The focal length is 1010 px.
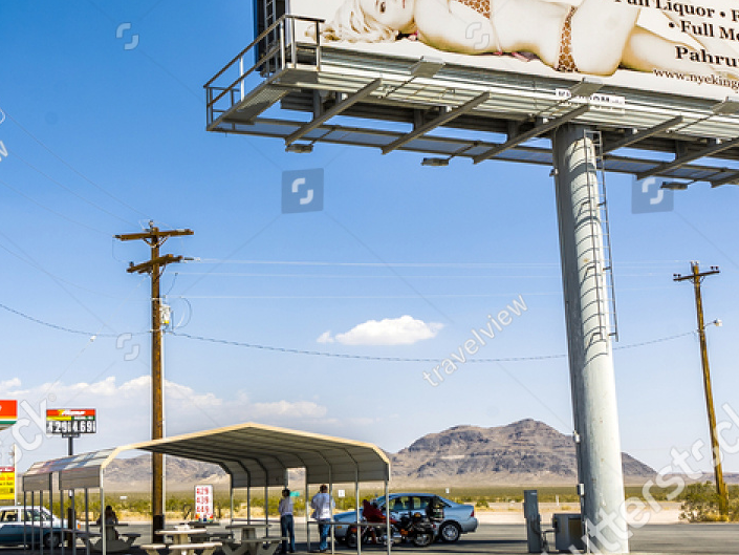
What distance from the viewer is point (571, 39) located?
2410 centimetres

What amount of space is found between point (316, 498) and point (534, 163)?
10572 millimetres

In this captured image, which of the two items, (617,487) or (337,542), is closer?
(617,487)

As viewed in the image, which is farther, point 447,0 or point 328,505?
point 328,505

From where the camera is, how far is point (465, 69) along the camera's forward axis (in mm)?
22747

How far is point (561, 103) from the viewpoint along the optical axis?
23690mm

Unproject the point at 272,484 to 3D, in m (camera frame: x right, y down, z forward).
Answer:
(-3.03, 6.32, 31.17)

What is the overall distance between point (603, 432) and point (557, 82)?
8.13 m

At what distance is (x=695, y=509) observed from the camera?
44.7 meters

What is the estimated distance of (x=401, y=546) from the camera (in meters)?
29.4

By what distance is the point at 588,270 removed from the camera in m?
24.0

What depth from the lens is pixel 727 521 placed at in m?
42.2

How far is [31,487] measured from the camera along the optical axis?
28298 millimetres

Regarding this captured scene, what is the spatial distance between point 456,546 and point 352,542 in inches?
118

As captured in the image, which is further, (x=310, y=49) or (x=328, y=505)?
(x=328, y=505)

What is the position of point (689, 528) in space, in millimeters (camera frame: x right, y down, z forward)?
(11396, 8926, 37603)

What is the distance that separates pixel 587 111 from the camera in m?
24.3

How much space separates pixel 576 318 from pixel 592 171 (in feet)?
12.2

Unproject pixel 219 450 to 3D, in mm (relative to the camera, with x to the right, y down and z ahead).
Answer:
(-4178, 4764, 27909)

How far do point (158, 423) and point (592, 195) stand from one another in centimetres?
1572

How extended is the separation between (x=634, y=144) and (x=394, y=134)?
21.3ft
